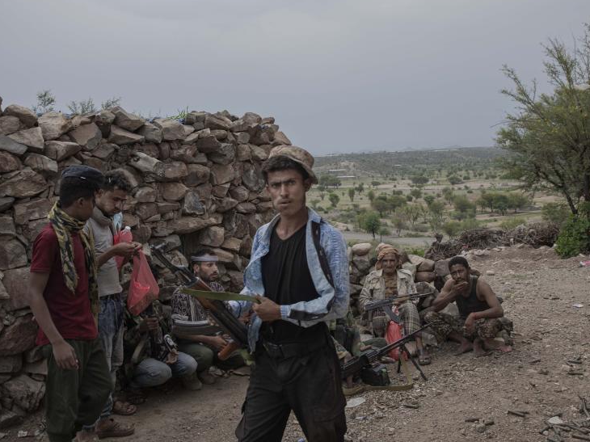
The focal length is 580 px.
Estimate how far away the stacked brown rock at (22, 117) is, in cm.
483.2
